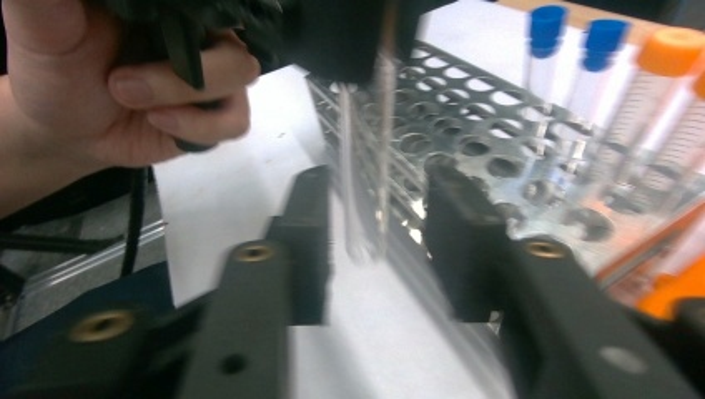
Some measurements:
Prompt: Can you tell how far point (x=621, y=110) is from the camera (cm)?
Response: Roughly 16.1 cm from the viewpoint.

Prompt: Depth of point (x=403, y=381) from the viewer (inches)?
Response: Somewhere near 7.5 in.

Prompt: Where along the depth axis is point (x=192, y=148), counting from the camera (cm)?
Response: Roughly 19.1 cm from the viewpoint.

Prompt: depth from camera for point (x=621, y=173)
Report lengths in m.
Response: Point (x=621, y=173) sits about 0.167 m away.

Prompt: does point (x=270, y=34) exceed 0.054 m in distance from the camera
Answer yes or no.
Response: yes

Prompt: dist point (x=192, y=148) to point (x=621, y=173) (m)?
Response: Roughly 0.212 m in a straight line.

